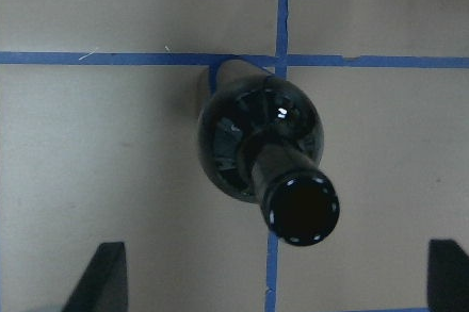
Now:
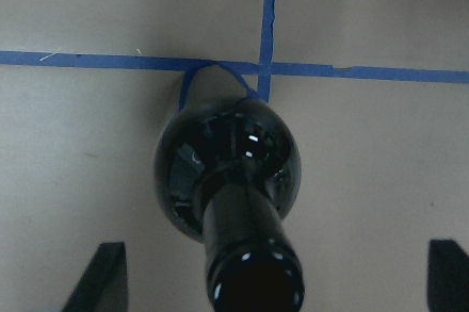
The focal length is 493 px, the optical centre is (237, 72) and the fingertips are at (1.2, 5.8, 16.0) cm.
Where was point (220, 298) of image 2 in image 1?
[274, 221]
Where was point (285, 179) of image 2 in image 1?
[310, 147]
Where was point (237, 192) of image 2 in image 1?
[275, 146]
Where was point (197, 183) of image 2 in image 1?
[238, 147]
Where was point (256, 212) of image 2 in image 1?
[294, 157]
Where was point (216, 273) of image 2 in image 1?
[268, 202]
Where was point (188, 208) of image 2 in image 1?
[232, 169]
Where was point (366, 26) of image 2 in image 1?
[371, 19]
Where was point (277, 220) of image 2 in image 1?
[312, 163]
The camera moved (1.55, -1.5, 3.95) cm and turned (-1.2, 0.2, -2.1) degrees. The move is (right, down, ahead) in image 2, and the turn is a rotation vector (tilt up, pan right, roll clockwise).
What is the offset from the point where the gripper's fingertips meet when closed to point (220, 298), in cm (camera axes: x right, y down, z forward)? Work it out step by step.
Match in image 1: (274, 221)
Lens distortion: small
With the camera's turn undone = (274, 221) rotated by (1.2, -0.2, 2.1) degrees = (267, 211)
Disparity in y = 211 - 298 = -87 px
Pixels from centre = 211 - 72 = 139 px
Depth = (focal length · move down - pixels from centre · move ahead) / disparity = (493 · (-1.5) - 139 · 3.95) / (-87) = (-739.5 - 549.05) / (-87) = -1288.55 / (-87) = 14.8 cm
Right of the camera = (x - centre x) · depth / focal length = (220 - 237) · 14.8 / 493 = -0.5 cm
Down from the camera = (y - centre y) · depth / focal length = (298 - 72) · 14.8 / 493 = 6.8 cm
Offset = (right, down, depth) - fingertips = (-0.5, 6.8, 14.8) - (1.2, 5.8, 16.0) = (-1.7, 1.0, -1.2) cm
Between the fingers? yes
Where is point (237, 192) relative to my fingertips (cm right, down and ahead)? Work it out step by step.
Match in image 1: (275, 146)
Lens distortion: small
With the camera's turn undone = (275, 146) rotated by (1.2, -0.2, 2.1) degrees = (271, 137)
Disparity in y = 137 - 192 = -55 px
Pixels from centre = 137 - 72 = 65 px
Depth = (focal length · move down - pixels from centre · move ahead) / disparity = (493 · (-1.5) - 65 · 3.95) / (-55) = (-739.5 - 256.75) / (-55) = -996.25 / (-55) = 18.1 cm
Right of the camera = (x - centre x) · depth / focal length = (237 - 237) · 18.1 / 493 = 0.0 cm
Down from the camera = (y - centre y) · depth / focal length = (192 - 72) · 18.1 / 493 = 4.4 cm
Offset = (right, down, depth) - fingertips = (0.0, 4.4, 18.1) - (1.2, 5.8, 16.0) = (-1.2, -1.4, 2.1) cm
Between the fingers? no
